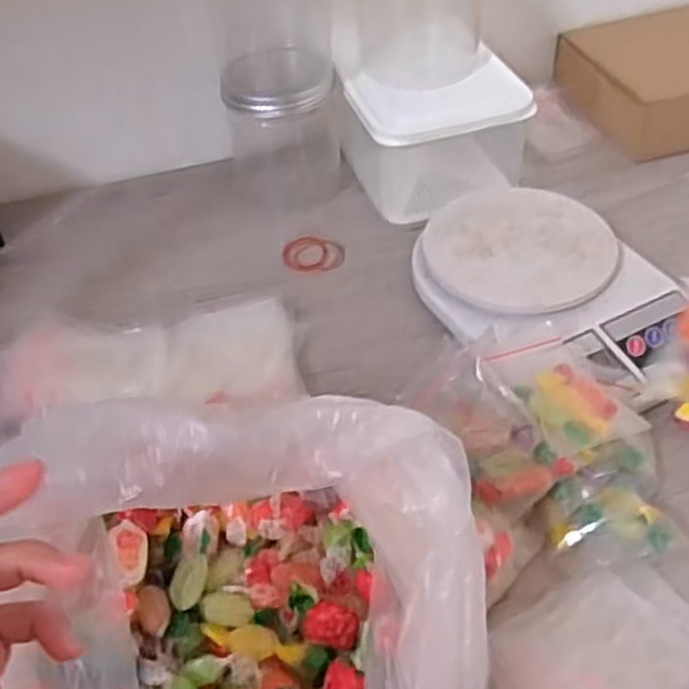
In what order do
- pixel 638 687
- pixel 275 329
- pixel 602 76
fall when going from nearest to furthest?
pixel 638 687, pixel 275 329, pixel 602 76

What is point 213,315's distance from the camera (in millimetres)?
548

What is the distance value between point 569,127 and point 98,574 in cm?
56.9

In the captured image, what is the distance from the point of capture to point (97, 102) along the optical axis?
718 mm

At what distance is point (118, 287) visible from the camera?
606 millimetres

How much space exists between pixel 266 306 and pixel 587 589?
27.9 centimetres

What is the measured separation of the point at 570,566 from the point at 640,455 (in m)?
0.076

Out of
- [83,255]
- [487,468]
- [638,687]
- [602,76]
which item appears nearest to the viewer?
[638,687]

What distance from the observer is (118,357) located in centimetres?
53.2

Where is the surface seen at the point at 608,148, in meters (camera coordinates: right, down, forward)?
(0.236, -0.175, 0.705)

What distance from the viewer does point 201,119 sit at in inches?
29.95

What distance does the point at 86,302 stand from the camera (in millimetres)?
591

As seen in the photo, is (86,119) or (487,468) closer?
(487,468)

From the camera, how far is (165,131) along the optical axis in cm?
75.4

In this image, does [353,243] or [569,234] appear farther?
[353,243]

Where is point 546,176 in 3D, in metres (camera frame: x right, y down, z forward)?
(0.177, -0.147, 0.690)

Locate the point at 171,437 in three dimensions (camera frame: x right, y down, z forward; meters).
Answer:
(-0.068, 0.036, 0.313)

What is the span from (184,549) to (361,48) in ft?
1.392

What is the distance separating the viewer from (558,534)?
427 millimetres

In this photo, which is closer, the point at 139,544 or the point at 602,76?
the point at 139,544

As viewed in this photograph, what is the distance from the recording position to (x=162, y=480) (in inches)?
12.27

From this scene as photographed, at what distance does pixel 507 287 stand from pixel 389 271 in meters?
0.106

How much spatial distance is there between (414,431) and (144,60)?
0.536 m
